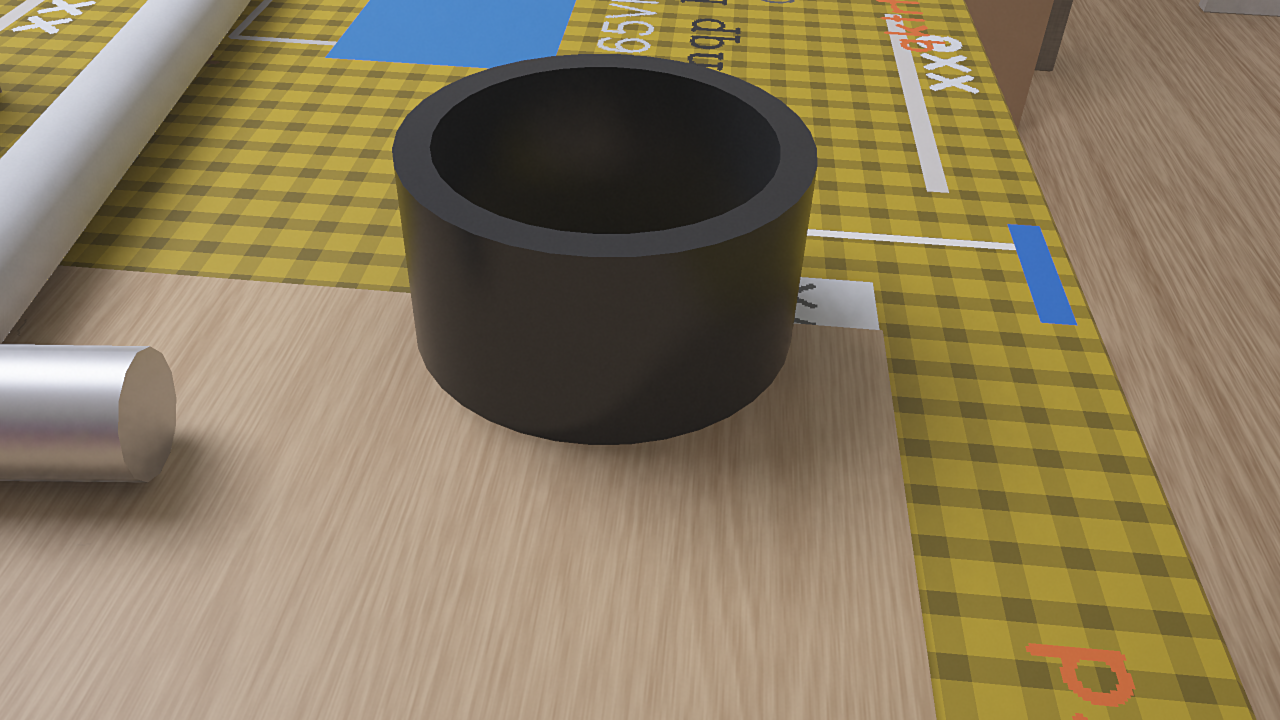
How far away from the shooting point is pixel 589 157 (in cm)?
27.6

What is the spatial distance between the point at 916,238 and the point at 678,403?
0.109 metres

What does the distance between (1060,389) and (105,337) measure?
0.224 metres

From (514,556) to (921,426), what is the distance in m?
0.095

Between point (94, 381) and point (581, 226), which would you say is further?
point (581, 226)

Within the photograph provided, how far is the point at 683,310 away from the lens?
0.207 m

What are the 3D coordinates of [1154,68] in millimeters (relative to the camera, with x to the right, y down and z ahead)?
(1131, -641, 2330)

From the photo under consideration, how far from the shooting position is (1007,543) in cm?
20.9

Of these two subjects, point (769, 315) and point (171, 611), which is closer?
point (171, 611)

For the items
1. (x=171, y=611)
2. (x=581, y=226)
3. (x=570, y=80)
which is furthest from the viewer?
(x=581, y=226)

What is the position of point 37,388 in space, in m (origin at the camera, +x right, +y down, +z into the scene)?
(-0.112, 0.005, 0.198)

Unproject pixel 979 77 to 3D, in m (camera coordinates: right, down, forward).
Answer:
(0.121, -0.101, 0.379)

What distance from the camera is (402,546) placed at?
7.99 inches

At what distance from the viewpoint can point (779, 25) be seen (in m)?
0.411

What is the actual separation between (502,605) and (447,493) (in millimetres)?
31

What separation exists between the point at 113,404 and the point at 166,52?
170mm

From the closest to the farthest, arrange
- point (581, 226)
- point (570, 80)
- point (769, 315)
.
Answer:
1. point (769, 315)
2. point (570, 80)
3. point (581, 226)

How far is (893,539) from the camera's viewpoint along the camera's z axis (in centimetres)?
20.8

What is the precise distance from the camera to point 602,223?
289 millimetres

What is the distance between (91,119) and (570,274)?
166 mm

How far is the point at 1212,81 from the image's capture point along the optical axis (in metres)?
2.286

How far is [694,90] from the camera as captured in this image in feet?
0.846
